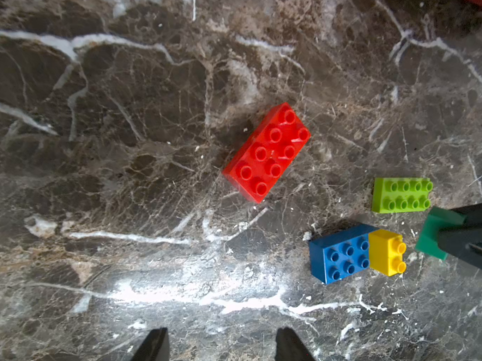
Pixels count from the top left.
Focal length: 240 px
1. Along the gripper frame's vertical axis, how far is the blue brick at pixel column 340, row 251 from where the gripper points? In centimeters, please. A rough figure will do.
For the arm to point straight at the blue brick at pixel column 340, row 251, its up/down shift in the tool frame is 4 cm down.
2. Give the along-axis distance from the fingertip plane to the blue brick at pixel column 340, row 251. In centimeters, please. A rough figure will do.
10 cm from the fingertips.
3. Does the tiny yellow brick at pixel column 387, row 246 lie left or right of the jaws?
right
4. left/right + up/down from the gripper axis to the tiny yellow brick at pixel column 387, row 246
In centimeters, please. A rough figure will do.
Move the gripper 14 cm to the right and 3 cm down.
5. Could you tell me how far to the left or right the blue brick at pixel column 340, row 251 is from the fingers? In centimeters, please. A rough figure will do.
Estimate: 10 cm to the right.
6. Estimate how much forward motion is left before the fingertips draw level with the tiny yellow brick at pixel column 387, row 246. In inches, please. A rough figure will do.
I'd say 4 in.
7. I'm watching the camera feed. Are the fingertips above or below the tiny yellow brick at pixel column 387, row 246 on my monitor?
The fingertips appear below the tiny yellow brick at pixel column 387, row 246 in the picture.
